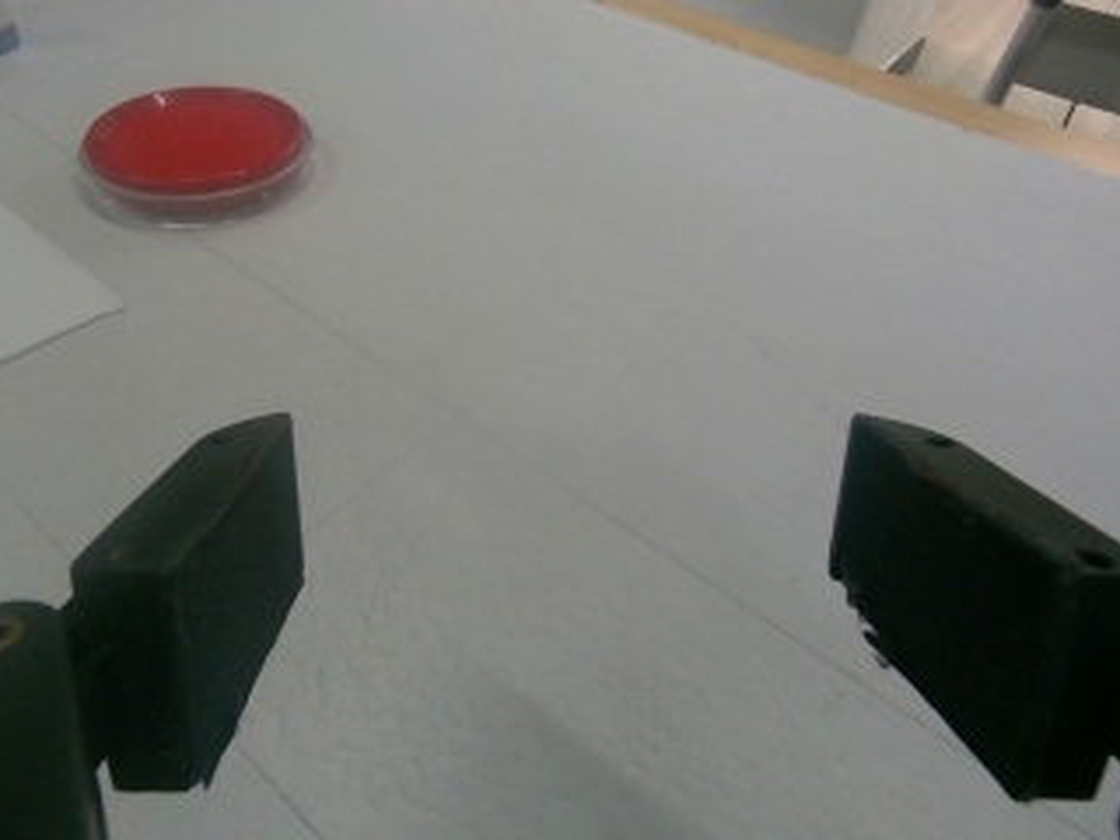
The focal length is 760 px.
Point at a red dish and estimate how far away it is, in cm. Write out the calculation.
Pixel: (194, 148)
Opposite edges: (82, 152), (306, 152)
Size in the image = 306 - 82 = 224 px
Actual size ≈ 7.5 cm
Depth = focal length · actual size / size in the image = 760 · 7.5 / 224 = 25.4 cm
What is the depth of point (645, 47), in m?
0.391
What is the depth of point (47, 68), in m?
0.334
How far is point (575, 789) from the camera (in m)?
0.140
